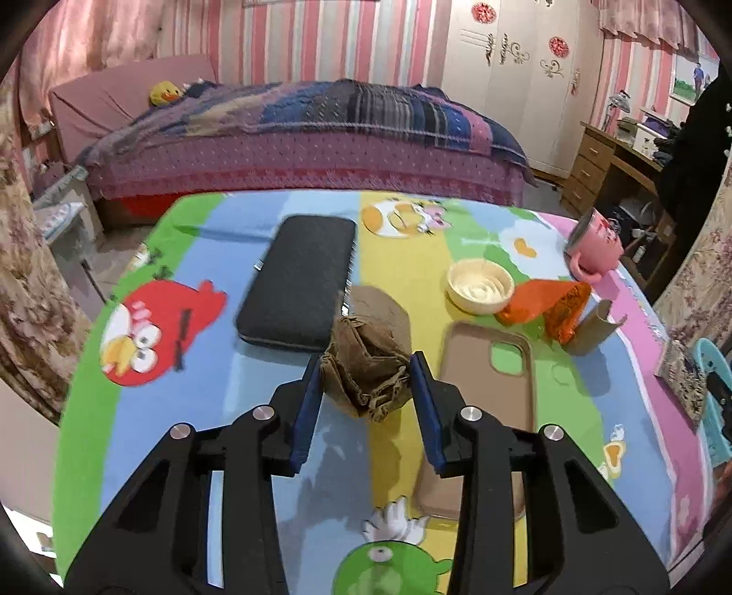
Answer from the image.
The cream bowl at (479, 286) is at a depth of 9.5 in.
Seen from the camera, the tan phone cover at (494, 394) lies at a depth of 7.1 in.
Of the cartoon tablecloth at (174, 412) and the crumpled brown paper wad at (366, 371), the shallower in depth is the crumpled brown paper wad.
